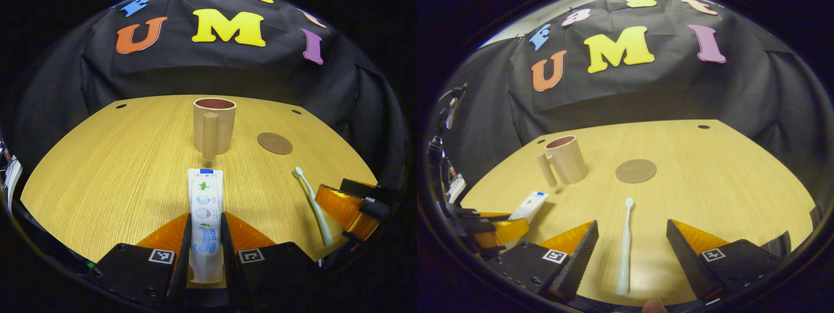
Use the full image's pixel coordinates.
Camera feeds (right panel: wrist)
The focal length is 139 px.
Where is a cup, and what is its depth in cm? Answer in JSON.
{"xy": [566, 159], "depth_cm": 24.0}
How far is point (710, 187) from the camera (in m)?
0.213
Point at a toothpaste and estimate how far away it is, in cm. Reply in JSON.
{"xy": [529, 206], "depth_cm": 17.2}
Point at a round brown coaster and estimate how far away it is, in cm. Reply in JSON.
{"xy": [636, 170], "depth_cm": 29.2}
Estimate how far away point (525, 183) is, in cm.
28.7
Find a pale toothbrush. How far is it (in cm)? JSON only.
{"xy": [625, 245], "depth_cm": 13.5}
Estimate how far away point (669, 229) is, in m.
0.128
